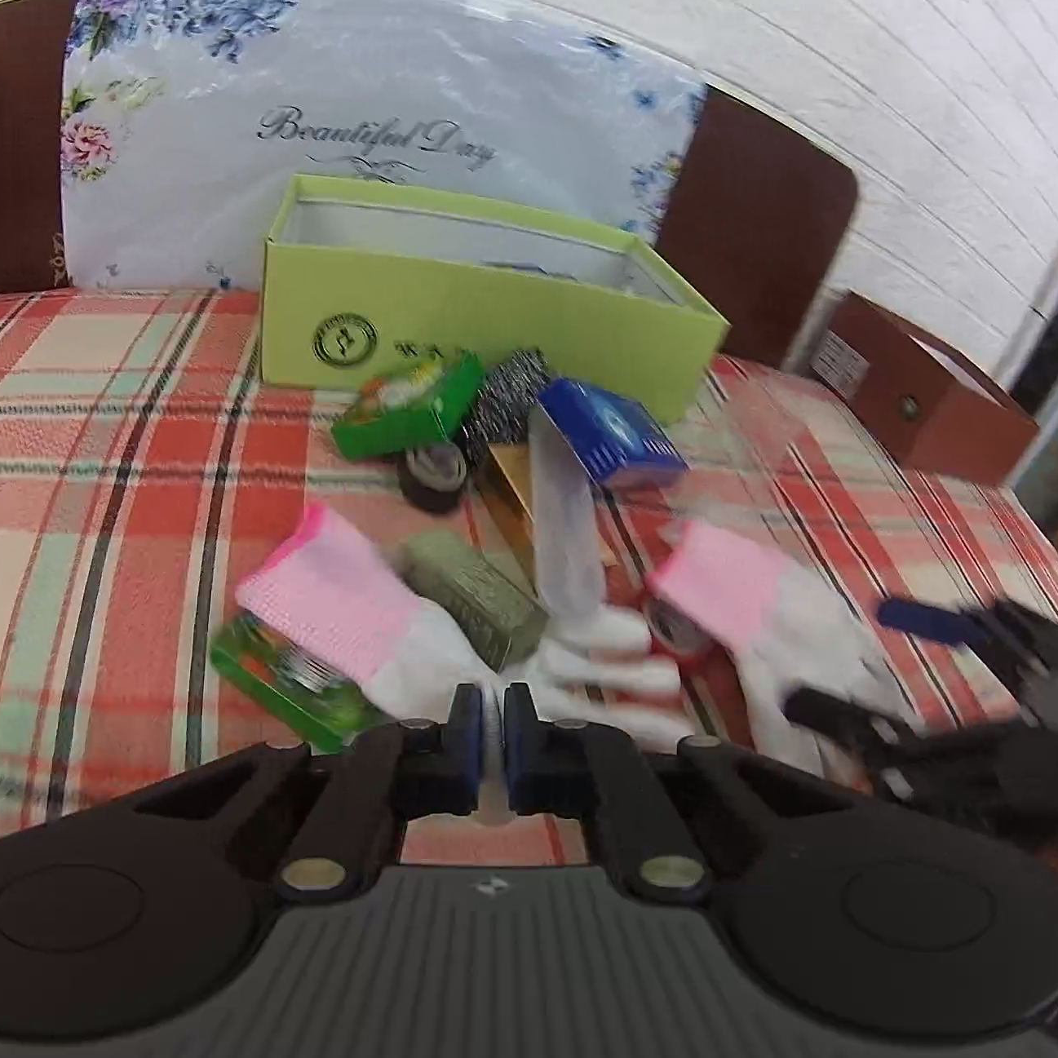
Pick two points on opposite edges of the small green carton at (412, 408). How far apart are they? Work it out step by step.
Physical size ≈ 8.6 cm
Edge pixels: (336, 447), (486, 372)
Size in the image = √((486 - 336)² + (447 - 372)²) = 168 px
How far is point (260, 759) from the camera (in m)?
0.09
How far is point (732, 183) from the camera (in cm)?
42.3
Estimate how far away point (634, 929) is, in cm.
5.1
